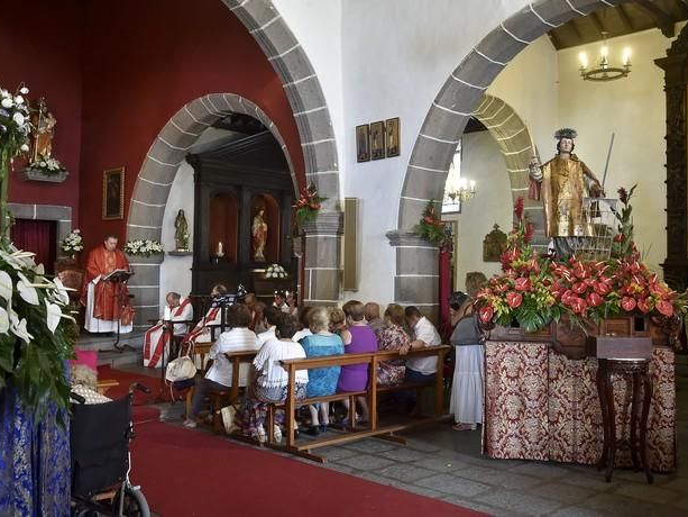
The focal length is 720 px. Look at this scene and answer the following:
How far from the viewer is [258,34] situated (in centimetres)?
816

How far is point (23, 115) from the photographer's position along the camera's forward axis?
17.3 feet

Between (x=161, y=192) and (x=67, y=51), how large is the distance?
144 inches

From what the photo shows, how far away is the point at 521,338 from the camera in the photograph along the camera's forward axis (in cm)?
519

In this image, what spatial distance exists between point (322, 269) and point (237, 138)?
5.33 m

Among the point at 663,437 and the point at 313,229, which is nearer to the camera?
the point at 663,437

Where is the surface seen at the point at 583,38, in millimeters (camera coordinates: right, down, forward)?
(4008, -3679, 11982)

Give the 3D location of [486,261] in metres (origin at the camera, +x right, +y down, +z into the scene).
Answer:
(2.79, 0.05, 14.03)

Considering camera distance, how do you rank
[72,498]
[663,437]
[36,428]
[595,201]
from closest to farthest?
[36,428] → [72,498] → [663,437] → [595,201]

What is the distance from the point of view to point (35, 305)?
192 cm

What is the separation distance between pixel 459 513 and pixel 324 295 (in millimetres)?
4569

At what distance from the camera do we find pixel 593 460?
5.04m

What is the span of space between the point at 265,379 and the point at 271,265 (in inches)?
332

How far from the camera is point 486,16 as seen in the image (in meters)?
7.26

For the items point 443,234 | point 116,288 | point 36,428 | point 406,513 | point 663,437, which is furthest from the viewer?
point 116,288

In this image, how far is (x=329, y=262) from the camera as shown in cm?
846

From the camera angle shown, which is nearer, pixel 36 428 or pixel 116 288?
pixel 36 428

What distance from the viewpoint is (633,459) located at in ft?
16.0

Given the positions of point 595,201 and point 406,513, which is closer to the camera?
point 406,513

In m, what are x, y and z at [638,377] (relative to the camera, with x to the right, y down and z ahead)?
(1.94, 0.78, 4.71)

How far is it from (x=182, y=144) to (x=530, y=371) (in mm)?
7961

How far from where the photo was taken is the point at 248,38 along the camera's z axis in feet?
32.9

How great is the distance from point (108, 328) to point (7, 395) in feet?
32.0
